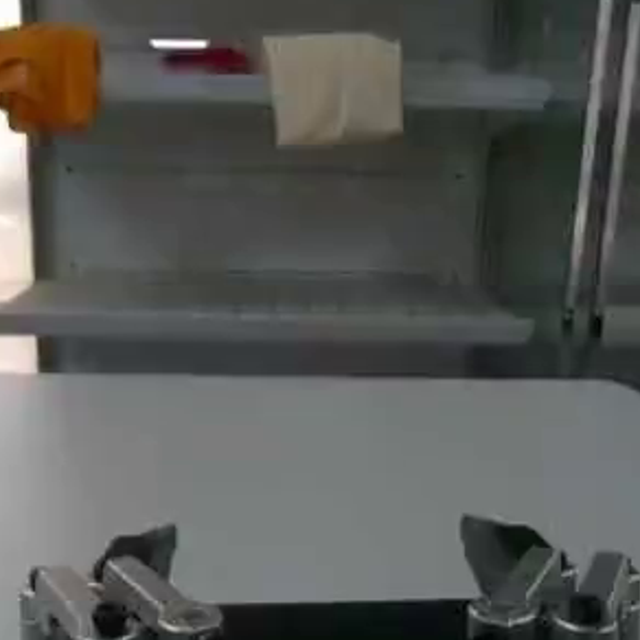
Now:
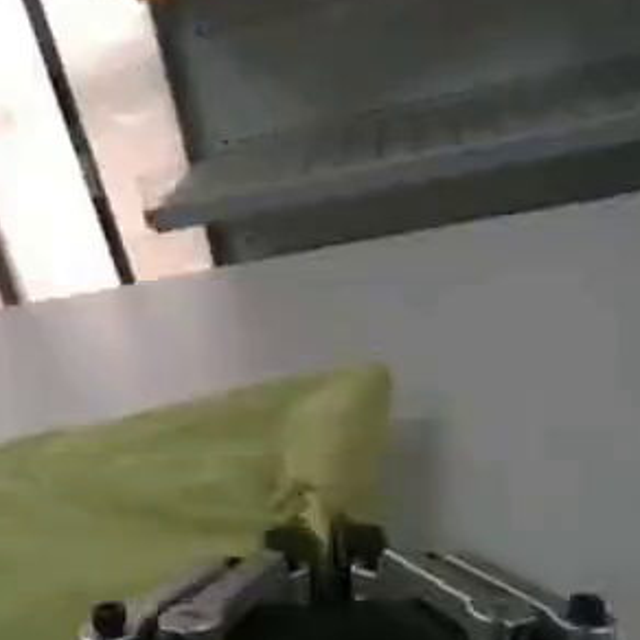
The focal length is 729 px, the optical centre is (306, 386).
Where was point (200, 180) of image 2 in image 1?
[39, 296]
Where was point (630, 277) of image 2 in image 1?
[320, 436]
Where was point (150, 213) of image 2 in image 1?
out of view
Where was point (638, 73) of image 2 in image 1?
[429, 290]
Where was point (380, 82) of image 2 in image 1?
[222, 248]
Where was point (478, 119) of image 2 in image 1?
[294, 298]
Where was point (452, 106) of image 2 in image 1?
[278, 282]
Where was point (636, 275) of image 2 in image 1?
[325, 436]
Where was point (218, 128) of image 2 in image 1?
[68, 253]
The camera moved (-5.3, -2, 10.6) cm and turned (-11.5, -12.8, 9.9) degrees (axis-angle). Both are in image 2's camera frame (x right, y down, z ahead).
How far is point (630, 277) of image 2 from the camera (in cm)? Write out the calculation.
In image 1: (320, 436)
Lens distortion: small
Without the rotation = (320, 436) rotated by (11.5, 12.8, -9.9) degrees = (483, 271)
Parallax in x = 483 - 630 = -147 px
Pixels from centre = 483 - 306 = 177 px
Depth = (focal length · move right - pixels from centre · move ahead) / parallax = (729 · (-5.3) - 177 · 10.6) / (-147) = (-3863.7 - 1876.2) / (-147) = -5739.9 / (-147) = 39.0 cm
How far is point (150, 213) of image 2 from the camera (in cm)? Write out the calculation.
In image 1: out of view, so can't triangulate
Estimated depth ≈ 112.3 cm
